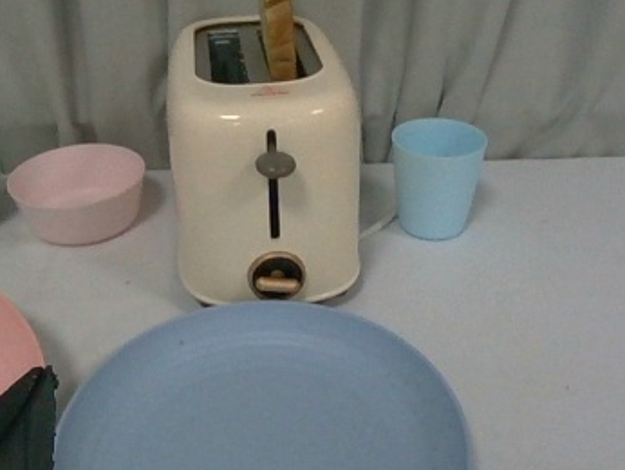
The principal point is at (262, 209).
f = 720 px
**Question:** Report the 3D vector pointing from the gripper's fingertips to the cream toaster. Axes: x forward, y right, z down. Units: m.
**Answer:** (0.356, -0.007, -0.060)

